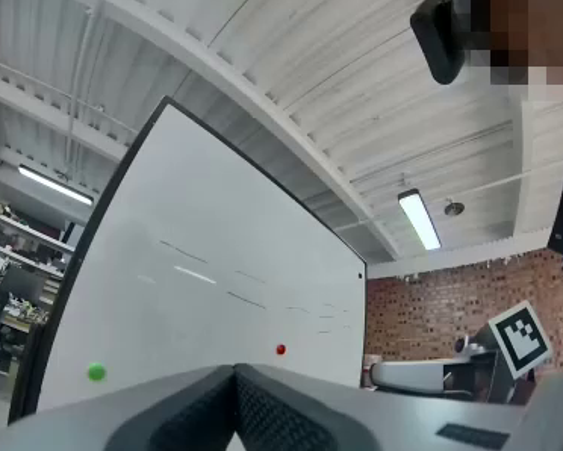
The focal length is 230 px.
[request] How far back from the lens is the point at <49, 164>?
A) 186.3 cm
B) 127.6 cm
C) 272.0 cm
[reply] C
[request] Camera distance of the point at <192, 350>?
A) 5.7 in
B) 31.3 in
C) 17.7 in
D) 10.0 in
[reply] C
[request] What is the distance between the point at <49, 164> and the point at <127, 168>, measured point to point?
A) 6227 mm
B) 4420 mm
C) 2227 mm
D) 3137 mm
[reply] B
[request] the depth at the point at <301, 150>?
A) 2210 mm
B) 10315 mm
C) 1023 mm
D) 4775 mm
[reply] A
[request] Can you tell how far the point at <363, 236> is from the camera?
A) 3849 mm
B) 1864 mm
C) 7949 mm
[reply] A
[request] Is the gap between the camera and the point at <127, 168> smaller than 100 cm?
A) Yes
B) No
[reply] A
